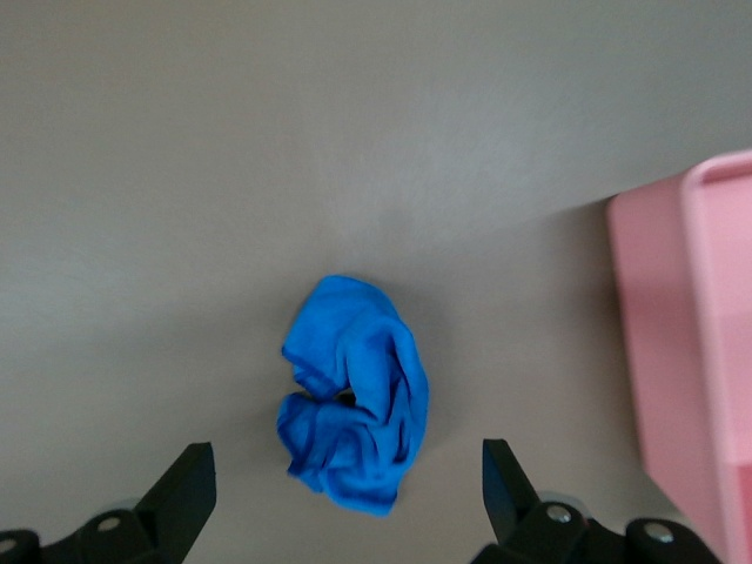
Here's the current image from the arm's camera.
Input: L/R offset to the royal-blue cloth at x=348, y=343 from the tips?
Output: left: 0.7 centimetres
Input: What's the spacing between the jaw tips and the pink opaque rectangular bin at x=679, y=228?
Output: 20.6 centimetres
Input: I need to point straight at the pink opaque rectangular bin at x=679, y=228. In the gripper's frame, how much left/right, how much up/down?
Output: right: 17.1 centimetres, then up: 8.0 centimetres
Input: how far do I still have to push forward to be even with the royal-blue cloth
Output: 12.7 centimetres
